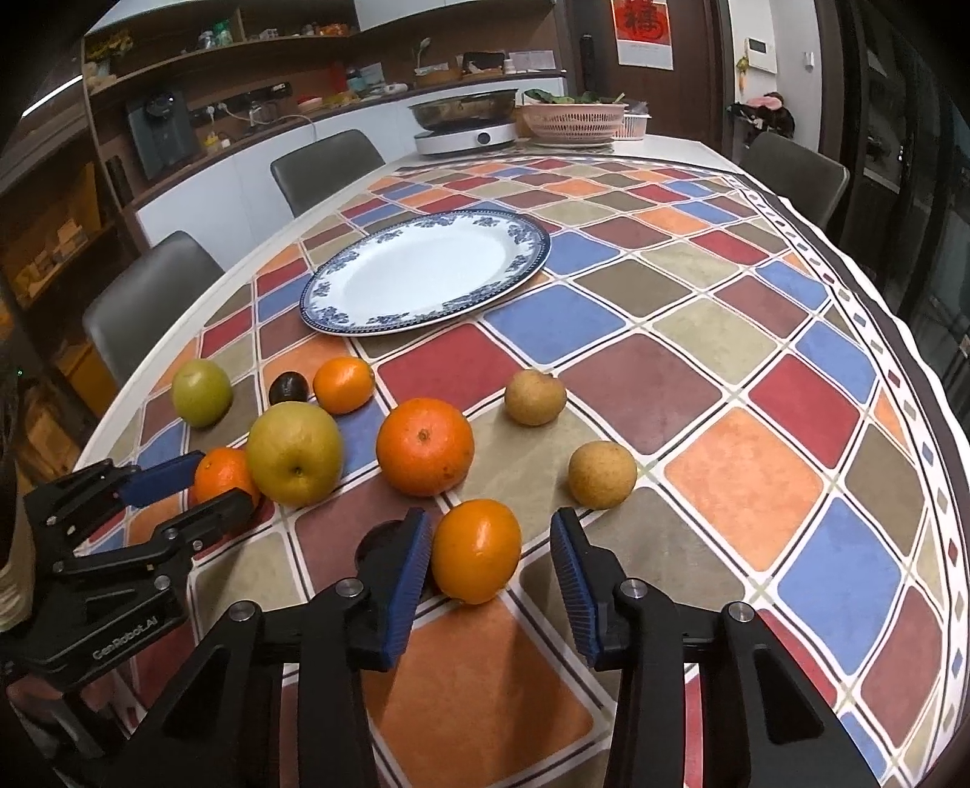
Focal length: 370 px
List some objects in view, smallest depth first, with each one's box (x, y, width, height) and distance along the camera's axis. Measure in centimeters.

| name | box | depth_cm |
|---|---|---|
| dark purple fruit | [269, 371, 40, 34] | 19.4 |
| blue white oval plate | [301, 209, 249, 127] | 29.6 |
| pink plastic basket | [522, 104, 103, 39] | 57.3 |
| frying pan | [410, 88, 108, 45] | 60.9 |
| white induction cooker | [415, 122, 102, 33] | 67.1 |
| gray chair | [270, 130, 115, 87] | 73.7 |

